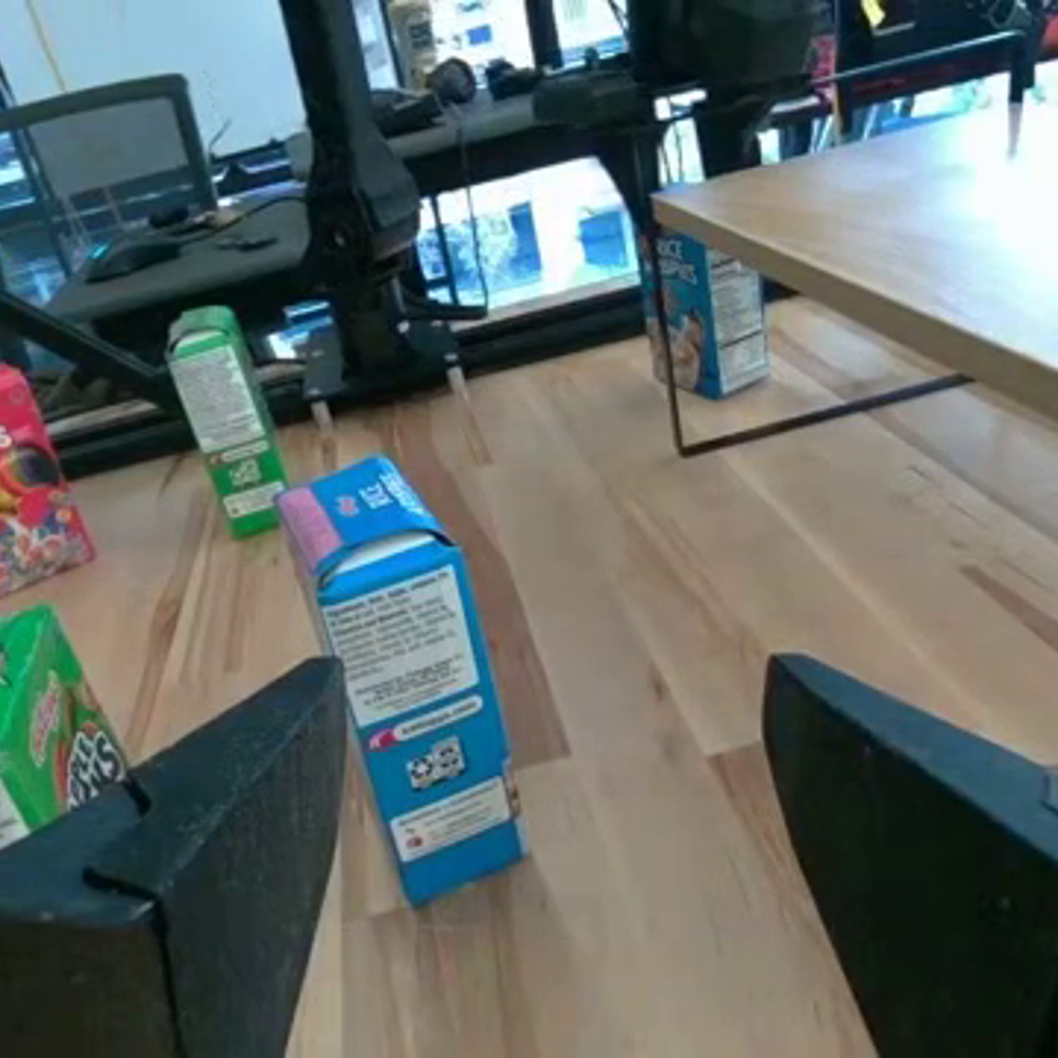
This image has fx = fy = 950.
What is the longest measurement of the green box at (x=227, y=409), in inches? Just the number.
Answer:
5.3
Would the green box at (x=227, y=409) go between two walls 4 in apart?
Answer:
yes
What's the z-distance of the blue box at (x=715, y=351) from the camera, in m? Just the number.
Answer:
0.585
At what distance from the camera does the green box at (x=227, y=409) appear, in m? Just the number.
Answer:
0.547
